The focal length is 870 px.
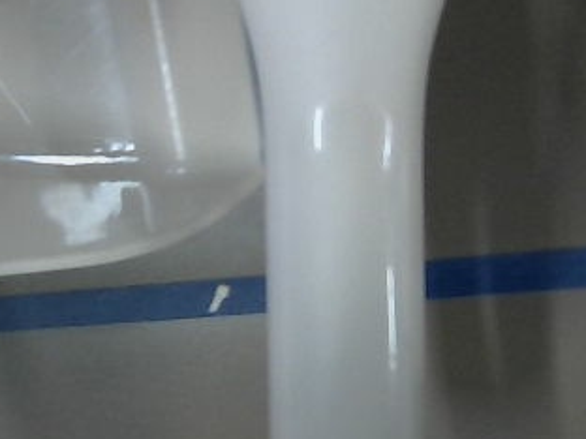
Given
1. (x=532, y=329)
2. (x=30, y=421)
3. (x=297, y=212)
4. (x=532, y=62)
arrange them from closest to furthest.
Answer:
(x=297, y=212), (x=532, y=62), (x=532, y=329), (x=30, y=421)

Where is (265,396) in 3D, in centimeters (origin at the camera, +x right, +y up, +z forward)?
(-0.7, -4.3, 21.4)

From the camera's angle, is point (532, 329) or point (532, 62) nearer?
point (532, 62)

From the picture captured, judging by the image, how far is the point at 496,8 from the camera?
171mm

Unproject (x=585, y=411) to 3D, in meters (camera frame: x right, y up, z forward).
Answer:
(0.068, -0.045, 0.204)

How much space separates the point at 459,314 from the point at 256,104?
0.220ft

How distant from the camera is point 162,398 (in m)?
0.218

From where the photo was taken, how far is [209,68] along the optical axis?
0.588 ft

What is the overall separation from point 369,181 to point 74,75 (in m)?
0.091

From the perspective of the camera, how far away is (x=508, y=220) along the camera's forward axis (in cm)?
18.8

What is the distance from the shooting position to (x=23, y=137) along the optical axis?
188 mm

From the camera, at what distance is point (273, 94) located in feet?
0.389

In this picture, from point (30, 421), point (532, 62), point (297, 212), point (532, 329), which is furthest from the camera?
point (30, 421)

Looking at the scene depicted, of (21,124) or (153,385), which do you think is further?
(153,385)

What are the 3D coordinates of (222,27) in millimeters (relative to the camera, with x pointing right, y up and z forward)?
(-14, 39, 176)

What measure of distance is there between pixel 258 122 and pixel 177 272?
0.046m

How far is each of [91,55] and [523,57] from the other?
3.46 inches

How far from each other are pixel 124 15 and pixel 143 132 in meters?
0.025

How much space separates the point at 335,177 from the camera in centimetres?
11.6

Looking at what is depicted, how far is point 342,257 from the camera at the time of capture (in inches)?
4.59

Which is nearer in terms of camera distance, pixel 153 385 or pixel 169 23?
pixel 169 23

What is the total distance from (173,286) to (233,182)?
0.033 m

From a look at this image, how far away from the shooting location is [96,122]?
0.608 ft
